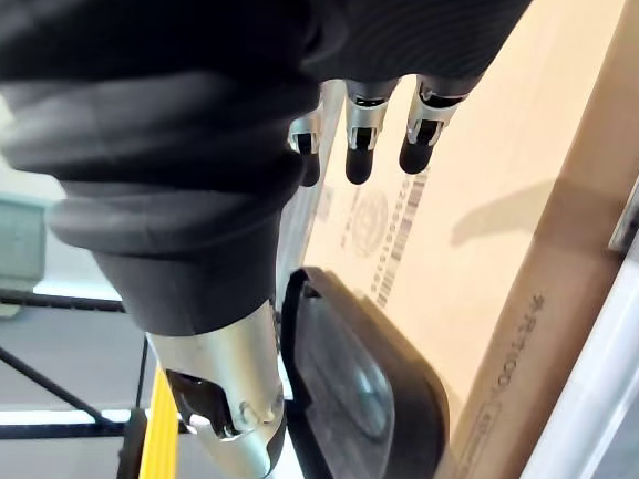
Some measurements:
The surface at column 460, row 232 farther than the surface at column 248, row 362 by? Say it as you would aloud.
Fifteen centimetres.
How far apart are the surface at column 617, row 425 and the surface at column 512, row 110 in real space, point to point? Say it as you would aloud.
Nineteen centimetres.
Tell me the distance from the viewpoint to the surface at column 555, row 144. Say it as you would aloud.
Seventeen centimetres.
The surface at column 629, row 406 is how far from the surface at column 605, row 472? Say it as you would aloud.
Five centimetres.
